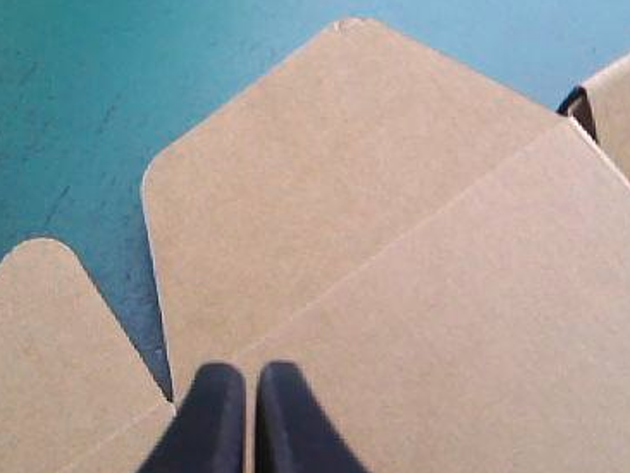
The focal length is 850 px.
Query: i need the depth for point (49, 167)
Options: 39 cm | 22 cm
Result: 39 cm
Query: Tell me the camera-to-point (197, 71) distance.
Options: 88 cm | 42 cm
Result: 42 cm
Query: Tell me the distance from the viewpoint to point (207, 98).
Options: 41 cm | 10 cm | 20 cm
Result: 41 cm
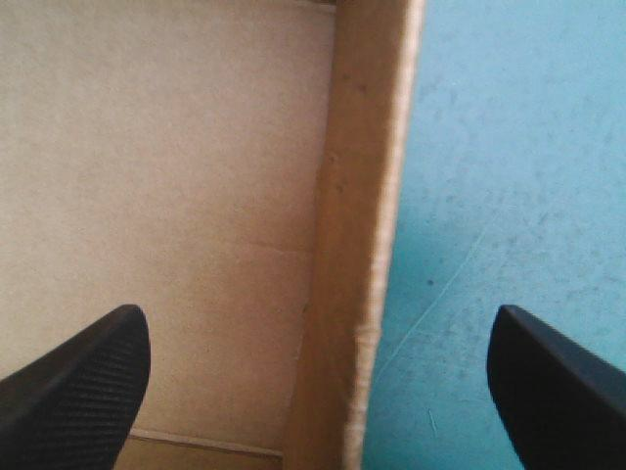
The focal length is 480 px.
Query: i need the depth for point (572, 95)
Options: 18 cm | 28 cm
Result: 18 cm
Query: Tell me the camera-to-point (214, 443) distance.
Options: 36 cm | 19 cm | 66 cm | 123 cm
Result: 19 cm
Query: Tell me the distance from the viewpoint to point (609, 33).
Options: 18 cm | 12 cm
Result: 18 cm
